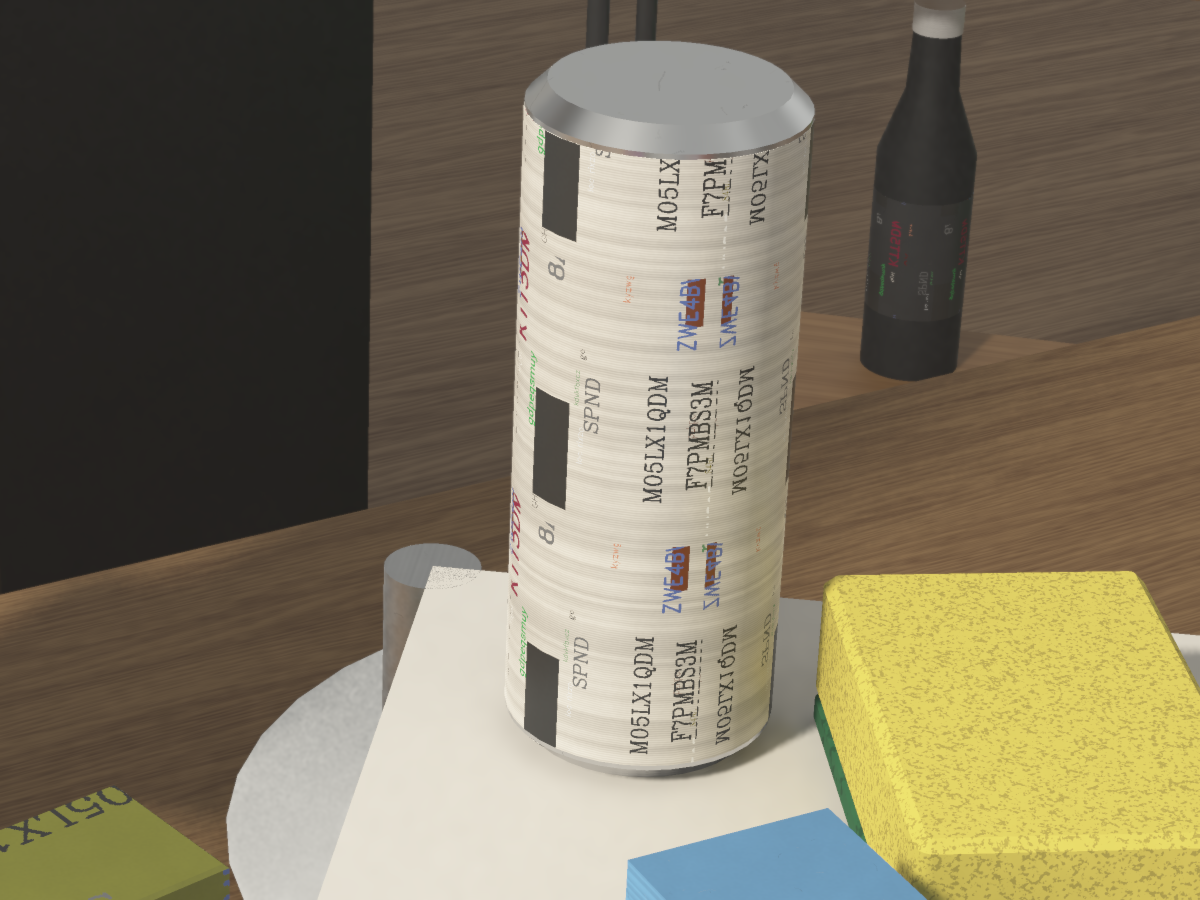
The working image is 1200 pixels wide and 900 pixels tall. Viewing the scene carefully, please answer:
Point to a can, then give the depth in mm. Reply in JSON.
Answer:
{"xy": [653, 401], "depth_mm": 608}

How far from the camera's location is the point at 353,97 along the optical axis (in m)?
2.374

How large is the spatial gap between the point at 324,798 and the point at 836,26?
3.552 m

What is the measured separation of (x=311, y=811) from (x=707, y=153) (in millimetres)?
424

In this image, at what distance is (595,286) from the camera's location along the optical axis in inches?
23.66

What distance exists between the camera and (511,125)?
4.058m

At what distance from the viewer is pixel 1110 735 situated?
605mm

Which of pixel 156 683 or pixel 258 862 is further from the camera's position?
pixel 156 683

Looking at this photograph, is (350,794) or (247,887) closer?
(247,887)

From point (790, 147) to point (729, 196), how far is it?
15mm

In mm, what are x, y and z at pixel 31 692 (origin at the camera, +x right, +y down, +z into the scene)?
(-179, 76, 1053)

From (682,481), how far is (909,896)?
0.345ft

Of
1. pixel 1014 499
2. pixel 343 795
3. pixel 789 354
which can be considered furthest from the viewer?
pixel 1014 499

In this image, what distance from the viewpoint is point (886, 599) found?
2.126ft

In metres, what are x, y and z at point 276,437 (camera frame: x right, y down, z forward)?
(-0.237, -0.009, 2.456)

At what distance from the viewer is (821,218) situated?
150.67 inches

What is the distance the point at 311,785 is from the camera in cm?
97.9

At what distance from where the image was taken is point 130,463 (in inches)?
94.40
